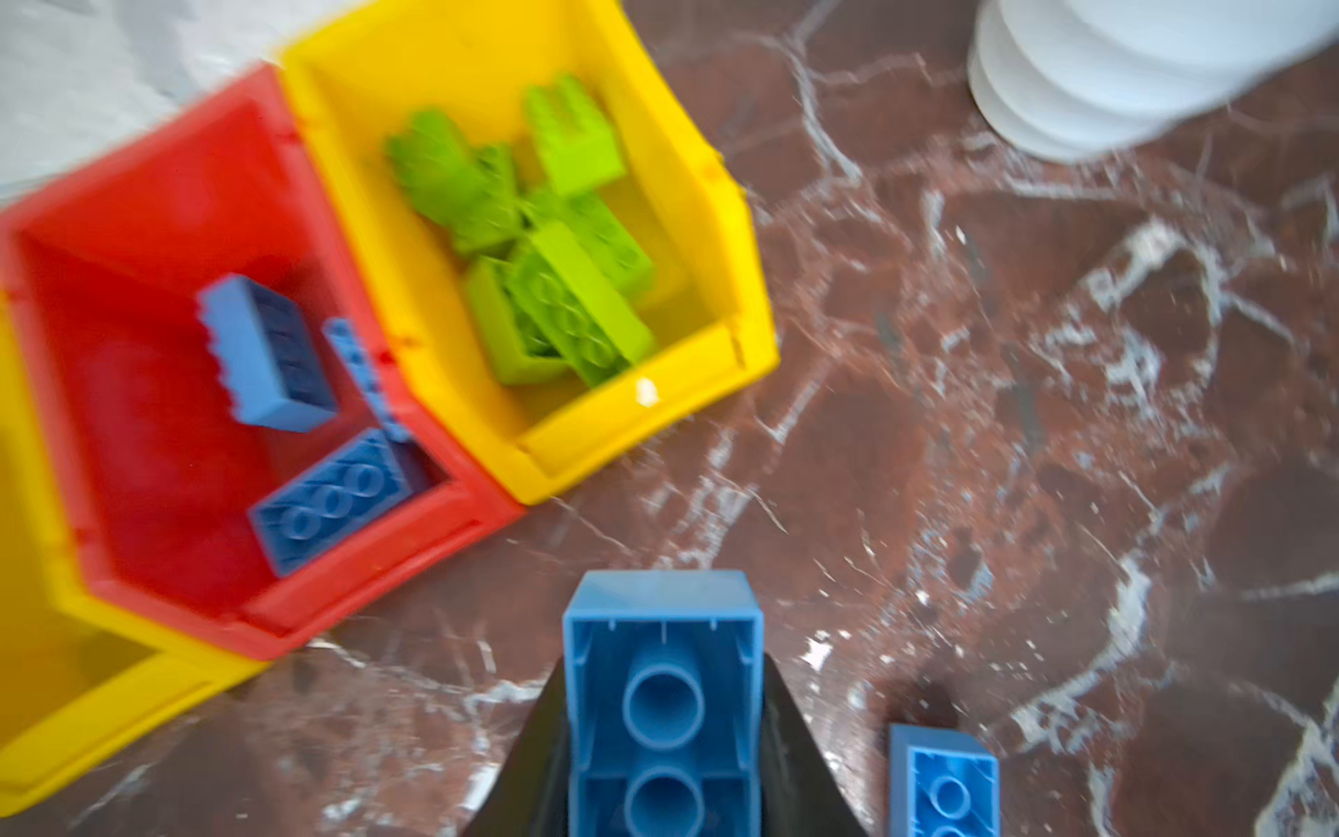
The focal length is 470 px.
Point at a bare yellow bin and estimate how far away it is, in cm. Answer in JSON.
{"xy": [402, 56], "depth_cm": 18.6}
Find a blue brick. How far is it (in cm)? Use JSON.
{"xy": [662, 635], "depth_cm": 7.7}
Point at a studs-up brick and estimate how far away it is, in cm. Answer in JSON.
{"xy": [369, 475], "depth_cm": 20.8}
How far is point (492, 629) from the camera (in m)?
0.22
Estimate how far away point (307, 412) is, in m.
0.22
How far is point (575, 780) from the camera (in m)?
0.07
